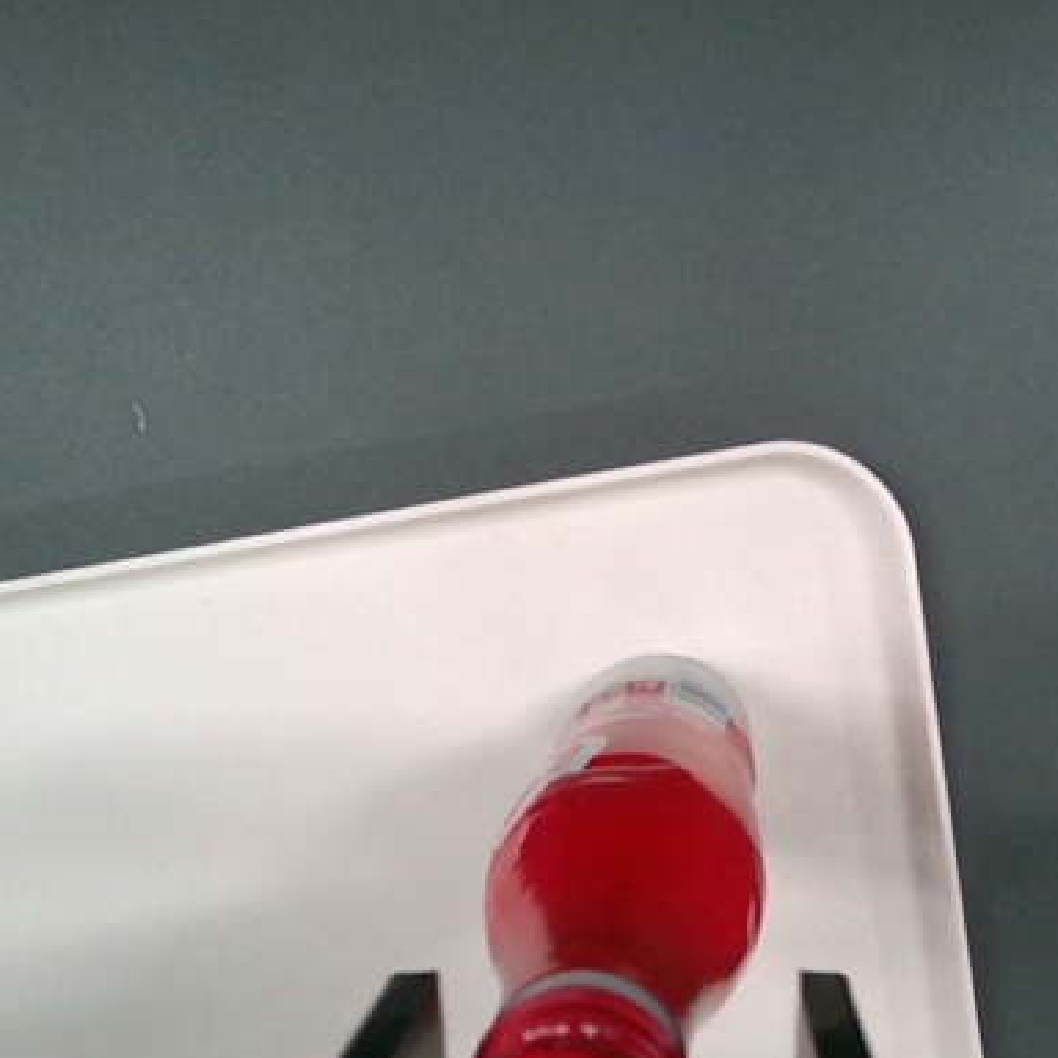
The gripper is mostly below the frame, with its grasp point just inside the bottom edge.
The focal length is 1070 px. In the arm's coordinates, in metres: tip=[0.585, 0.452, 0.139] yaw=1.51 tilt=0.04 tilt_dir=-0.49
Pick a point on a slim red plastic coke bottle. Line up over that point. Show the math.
Slim red plastic coke bottle: pixel (618, 907)
Where the gripper would land: (604, 1024)
Error right in the image ≈ 0.002 m
Error up in the image ≈ 0.014 m
Image right, in the arm's axes = (cos(yaw), sin(yaw)) = (cos(1.51), sin(1.51)) = (0.061, 0.998)
Image up, in the arm's axes = (-sin(yaw), cos(yaw)) = (-0.998, 0.061)
Move = error right * image right + error up * image up = 0.002 * (0.061, 0.998) + 0.014 * (-0.998, 0.061) = (-0.014, 0.003) m
New position = tip + move = (0.585, 0.452) + (-0.014, 0.003) = (0.571, 0.455) m
Distance to move = sqrt((-0.014)^2 + 0.003^2) = 0.014 m
Already lined up (within 0.02 m)? 0.014 < 0.02, so yes
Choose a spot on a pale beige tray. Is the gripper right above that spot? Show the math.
Pale beige tray: pixel (108, 825)
Where the gripper would land: (604, 1024)
Error right in the image ≈ -0.159 m
Error up in the image ≈ -0.017 m (as if seen from straight overhead; perspective puts the point's pixel above the landing spot)
Image right, in the arm's axes = (cos(yaw), sin(yaw)) = (cos(1.51), sin(1.51)) = (0.061, 0.998)
Image up, in the arm's axes = (-sin(yaw), cos(yaw)) = (-0.998, 0.061)
Move = error right * image right + error up * image up = -0.159 * (0.061, 0.998) + (-0.017) * (-0.998, 0.061) = (0.007, -0.160) m
New position = tip + move = (0.585, 0.452) + (0.007, -0.160) = (0.592, 0.292) m
Distance to move = sqrt(0.007^2 + (-0.160)^2) = 0.160 m
Lined up (within 0.02 m)? 0.160 >= 0.02, so no
